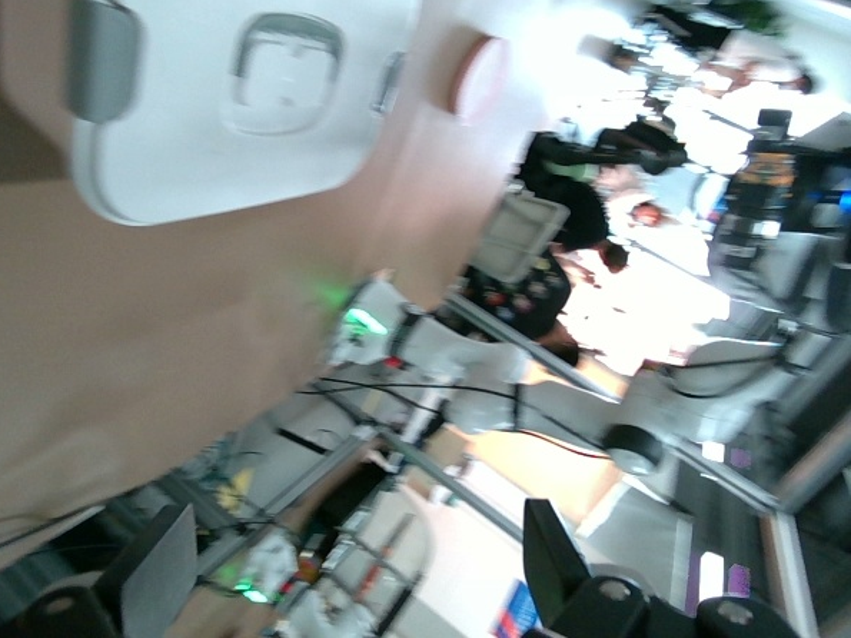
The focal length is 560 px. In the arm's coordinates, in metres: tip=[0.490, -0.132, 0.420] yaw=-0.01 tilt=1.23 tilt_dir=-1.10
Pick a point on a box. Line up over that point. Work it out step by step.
Box: pixel (222, 66)
Spot straight below the gripper: left of the picture
Gap right in the picture ≈ 0.175 m
Gap up in the picture ≈ -0.081 m
Picture right, in the arm's axes = (cos(yaw), sin(yaw)) = (cos(-0.01), sin(-0.01)) = (1.000, -0.010)
Picture up, in the arm's axes = (-sin(yaw), cos(yaw)) = (0.010, 1.000)
Move = gap right * picture right + gap up * picture up = 0.175 * (1.000, -0.010) + (-0.081) * (0.010, 1.000) = (0.174, -0.083) m
Target = tip + move = (0.490, -0.132) + (0.174, -0.083) = (0.664, -0.215) m
Length of the move = sqrt(0.174^2 + (-0.083)^2) = 0.193 m
Lined up to begin with (within 0.02 m)? 0.193 >= 0.02, so no
